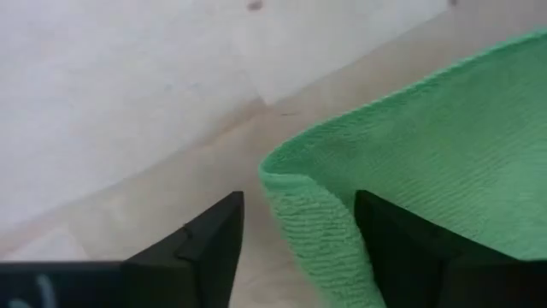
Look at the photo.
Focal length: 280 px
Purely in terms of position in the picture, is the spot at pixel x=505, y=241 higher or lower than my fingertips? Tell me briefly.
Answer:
The spot at pixel x=505, y=241 is lower in the picture.
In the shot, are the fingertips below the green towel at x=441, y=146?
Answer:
Yes.
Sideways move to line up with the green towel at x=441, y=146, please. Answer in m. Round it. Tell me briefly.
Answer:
Approximately 0.05 m to the right.
